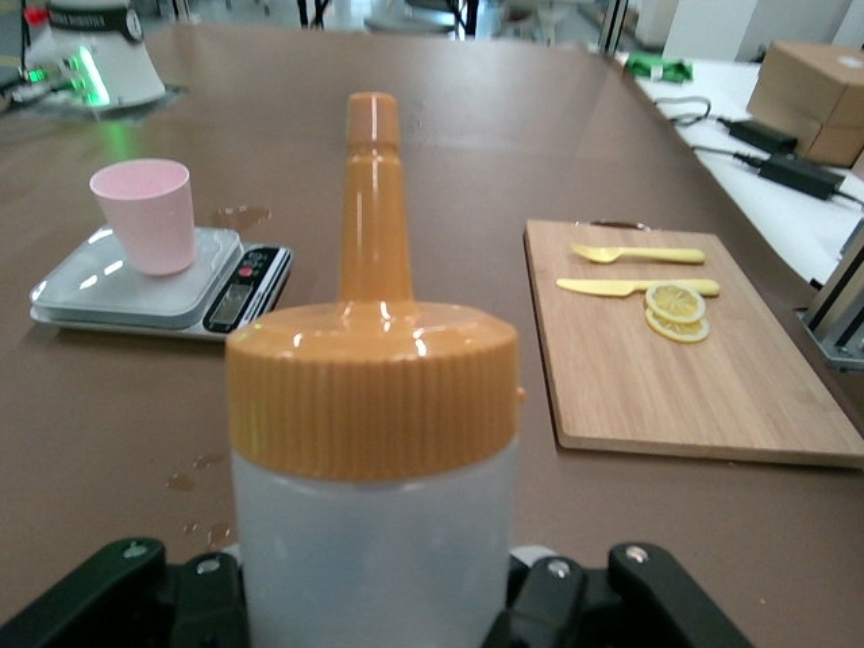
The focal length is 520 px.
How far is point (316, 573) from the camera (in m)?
0.087
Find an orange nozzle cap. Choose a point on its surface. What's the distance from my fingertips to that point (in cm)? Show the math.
Where the fingertips would meet: at (401, 516), depth ≈ 16.4 cm
Orange nozzle cap: at (371, 446), depth ≈ 8.2 cm
Ahead = object depth - fingertip depth = 8.2 - 16.4 = -8.2 cm
Right of the fingertips ≈ 0.1 cm
Down from the fingertips ≈ -4.1 cm
Distance = √(ahead² + right² + down²) = √((-8.2)² + 0.1² + (-4.1)²) = 9.2 cm
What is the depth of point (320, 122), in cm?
89.6
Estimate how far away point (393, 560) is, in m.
0.087
